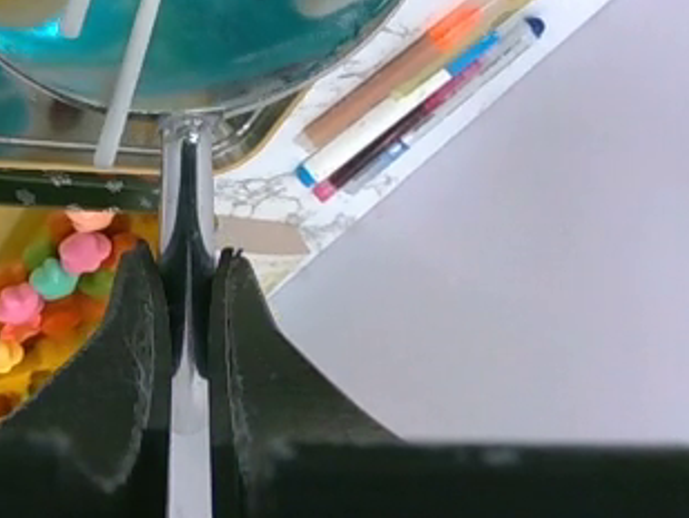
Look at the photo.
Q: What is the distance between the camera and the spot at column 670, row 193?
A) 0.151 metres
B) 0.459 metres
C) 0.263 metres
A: B
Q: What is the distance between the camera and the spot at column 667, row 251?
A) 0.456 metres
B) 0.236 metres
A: A
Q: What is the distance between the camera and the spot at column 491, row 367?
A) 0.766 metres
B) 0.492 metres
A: B
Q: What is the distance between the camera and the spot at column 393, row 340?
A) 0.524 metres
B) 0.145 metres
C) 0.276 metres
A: A
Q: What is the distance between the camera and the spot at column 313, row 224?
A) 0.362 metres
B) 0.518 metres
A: B
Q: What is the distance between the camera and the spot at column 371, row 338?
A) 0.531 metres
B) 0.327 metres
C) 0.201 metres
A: A
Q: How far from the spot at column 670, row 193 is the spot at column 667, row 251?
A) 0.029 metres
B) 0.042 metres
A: A
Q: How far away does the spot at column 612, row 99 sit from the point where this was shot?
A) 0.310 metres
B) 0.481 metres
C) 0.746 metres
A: B
